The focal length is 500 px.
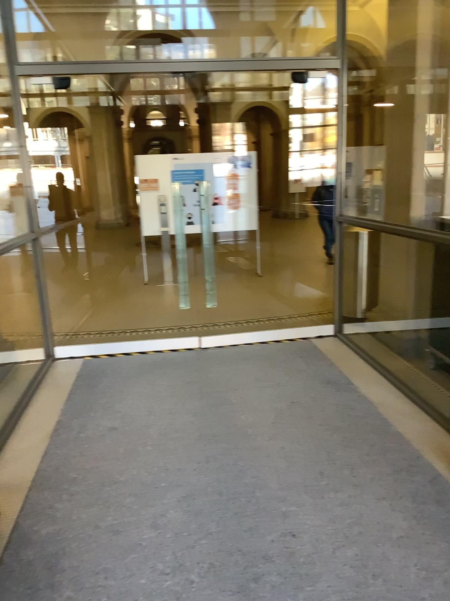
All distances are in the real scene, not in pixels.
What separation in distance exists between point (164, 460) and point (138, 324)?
228cm

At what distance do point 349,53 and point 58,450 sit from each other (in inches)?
154

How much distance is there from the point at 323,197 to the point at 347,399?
210 cm

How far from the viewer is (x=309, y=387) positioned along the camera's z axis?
12.0ft

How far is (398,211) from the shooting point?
13.6 ft

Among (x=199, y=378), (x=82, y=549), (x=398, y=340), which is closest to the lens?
(x=82, y=549)

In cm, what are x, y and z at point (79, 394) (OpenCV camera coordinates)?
(-107, 74, 368)

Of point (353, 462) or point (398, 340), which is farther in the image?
point (398, 340)

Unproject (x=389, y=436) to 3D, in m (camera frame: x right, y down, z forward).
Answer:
(0.97, 0.84, 2.92)

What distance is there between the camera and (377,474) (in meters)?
2.56

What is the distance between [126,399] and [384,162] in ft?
9.30

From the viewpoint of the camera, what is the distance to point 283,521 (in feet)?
7.39

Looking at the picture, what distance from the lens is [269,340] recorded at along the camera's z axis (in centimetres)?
467

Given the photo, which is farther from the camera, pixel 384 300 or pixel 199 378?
pixel 384 300

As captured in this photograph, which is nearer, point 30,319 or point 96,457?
point 96,457

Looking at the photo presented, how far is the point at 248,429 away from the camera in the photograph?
3094mm

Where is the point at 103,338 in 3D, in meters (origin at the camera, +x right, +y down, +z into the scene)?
(-1.14, 0.42, 4.70)

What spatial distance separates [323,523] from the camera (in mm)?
2225

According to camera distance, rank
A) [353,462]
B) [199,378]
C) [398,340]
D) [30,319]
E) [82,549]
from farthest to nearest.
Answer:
[30,319] > [398,340] > [199,378] > [353,462] > [82,549]

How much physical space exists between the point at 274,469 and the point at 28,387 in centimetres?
216

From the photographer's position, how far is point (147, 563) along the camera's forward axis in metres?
2.05

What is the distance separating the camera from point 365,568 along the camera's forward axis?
77.3 inches

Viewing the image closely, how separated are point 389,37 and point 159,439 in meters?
3.58
